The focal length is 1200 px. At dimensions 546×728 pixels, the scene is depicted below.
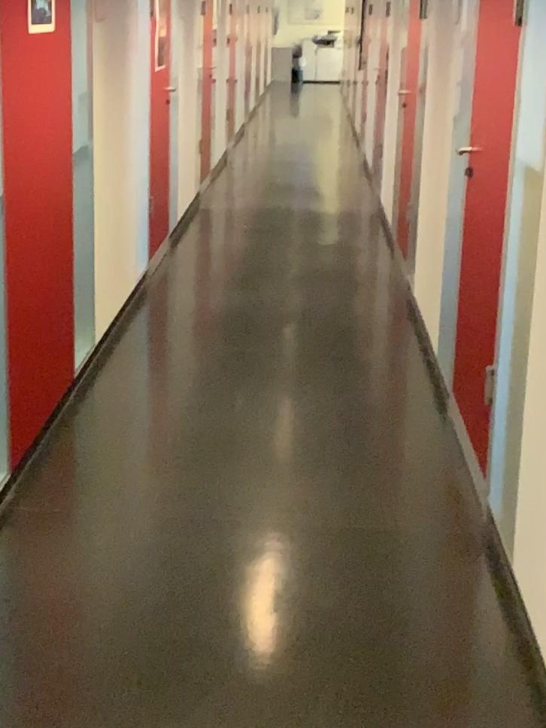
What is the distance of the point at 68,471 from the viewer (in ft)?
13.6

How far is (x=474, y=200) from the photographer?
437 cm

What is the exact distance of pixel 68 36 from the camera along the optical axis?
4.31 m

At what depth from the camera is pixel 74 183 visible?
457 cm

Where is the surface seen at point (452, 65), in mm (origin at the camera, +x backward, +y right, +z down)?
(-4524, 676, -1127)

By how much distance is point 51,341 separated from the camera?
4.43m

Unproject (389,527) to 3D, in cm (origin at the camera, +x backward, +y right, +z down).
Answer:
(-376, 36, 50)

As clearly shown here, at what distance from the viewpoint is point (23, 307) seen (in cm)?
409

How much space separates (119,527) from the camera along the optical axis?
12.2ft

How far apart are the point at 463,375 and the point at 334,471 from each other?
658mm

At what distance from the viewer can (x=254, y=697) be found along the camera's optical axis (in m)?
2.82

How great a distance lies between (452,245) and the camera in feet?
15.0

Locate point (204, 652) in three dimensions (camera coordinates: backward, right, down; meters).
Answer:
(-3.01, -0.17, 0.71)
